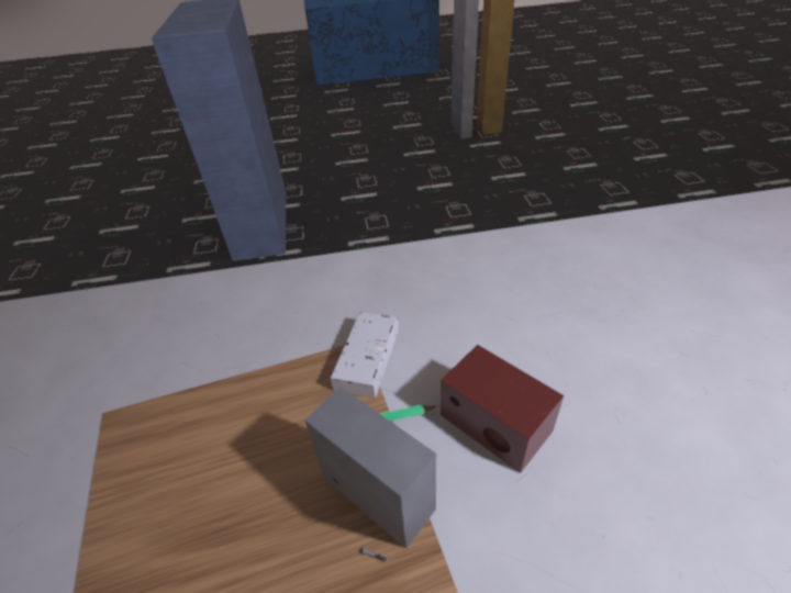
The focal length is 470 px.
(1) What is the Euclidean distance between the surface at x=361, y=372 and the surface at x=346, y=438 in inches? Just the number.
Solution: 4.8
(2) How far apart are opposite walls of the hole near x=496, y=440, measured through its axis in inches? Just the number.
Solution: 1.0
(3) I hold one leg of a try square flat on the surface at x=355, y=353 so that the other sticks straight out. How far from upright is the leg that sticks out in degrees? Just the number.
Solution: 0
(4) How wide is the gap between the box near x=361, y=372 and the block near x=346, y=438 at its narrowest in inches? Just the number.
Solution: 2.0
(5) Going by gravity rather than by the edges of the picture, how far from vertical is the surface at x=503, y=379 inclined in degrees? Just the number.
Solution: 90
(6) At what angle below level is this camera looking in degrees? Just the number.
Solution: 42
